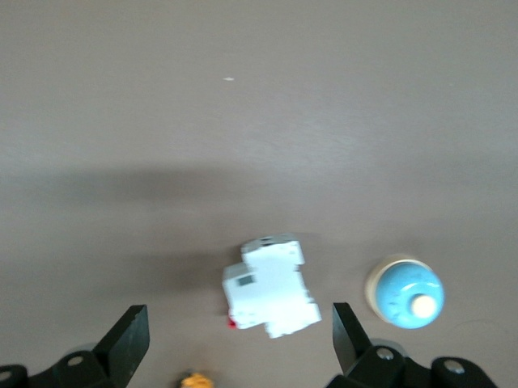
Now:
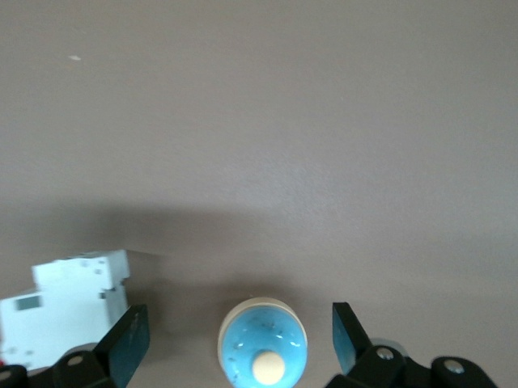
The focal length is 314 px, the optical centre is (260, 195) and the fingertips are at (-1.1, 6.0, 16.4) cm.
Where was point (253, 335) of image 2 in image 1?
[407, 284]
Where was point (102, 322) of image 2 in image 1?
[299, 288]
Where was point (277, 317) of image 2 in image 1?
[420, 269]
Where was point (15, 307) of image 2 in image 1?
[237, 284]
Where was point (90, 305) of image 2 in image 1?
[289, 277]
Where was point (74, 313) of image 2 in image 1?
[279, 284]
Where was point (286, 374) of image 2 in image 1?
[435, 309]
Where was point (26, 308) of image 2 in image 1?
[244, 284]
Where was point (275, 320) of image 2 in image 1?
[420, 272]
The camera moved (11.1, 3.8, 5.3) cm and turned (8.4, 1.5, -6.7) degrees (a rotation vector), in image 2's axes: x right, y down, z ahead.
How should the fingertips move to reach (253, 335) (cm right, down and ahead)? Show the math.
Same point in image 1: (407, 284)
Lens distortion: small
Corrected for the turn = (407, 284) rotated by (-8.4, -1.5, 6.7) degrees = (391, 352)
Disparity in x = 391 − 253 = 138 px
Pixels from centre = 391 − 260 = 131 px
Depth = (focal length × move right − pixels from centre × move ahead) ÷ disparity = (314 × 11.1 − 131 × 5.3) ÷ 138 = (3485.4 − 694.3) ÷ 138 = 2791.1 ÷ 138 = 20.2 cm
Right of the camera = (x − centre x) × depth ÷ focal length = (253 − 260) × 20.2 ÷ 314 = -0.5 cm
Down from the camera = (y − centre y) × depth ÷ focal length = (335 − 195) × 20.2 ÷ 314 = 9.0 cm
From the fingertips = (right, down, depth) − fingertips = (-0.5, 9.0, 20.2) − (-1.1, 6.0, 16.4) = (0.6, 3.0, 3.8) cm
Between the fingers? no
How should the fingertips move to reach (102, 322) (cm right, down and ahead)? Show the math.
Same point in image 1: (299, 288)
Lens distortion: small
Corrected for the turn = (299, 288) rotated by (-8.4, -1.5, 6.7) degrees = (278, 344)
Disparity in x = 278 − 102 = 176 px
Pixels from centre = 278 − 260 = 18 px
Depth = (focal length × move right − pixels from centre × move ahead) ÷ disparity = (314 × 11.1 − 18 × 5.3) ÷ 176 = (3485.4 − 95.4) ÷ 176 = 3390 ÷ 176 = 19.3 cm
Right of the camera = (x − centre x) × depth ÷ focal length = (102 − 260) × 19.3 ÷ 314 = -9.7 cm
Down from the camera = (y − centre y) × depth ÷ focal length = (322 − 195) × 19.3 ÷ 314 = 7.8 cm
From the fingertips = (right, down, depth) − fingertips = (-9.7, 7.8, 19.3) − (-1.1, 6.0, 16.4) = (-8.6, 1.8, 2.9) cm
Between the fingers? no
